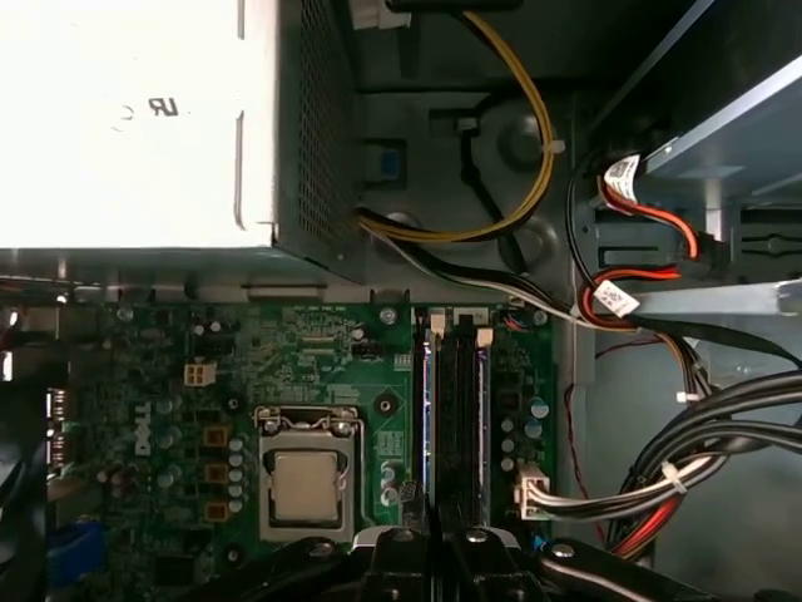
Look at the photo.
The silver square processor near x=305, y=492 measures 3.0 cm across.
Straight-line distance, the white sticker near x=622, y=304 to the silver square processor near x=305, y=492: 16.5 cm.
Given the CPU socket and the white sticker near x=622, y=304, the farther one from the lens is the CPU socket.
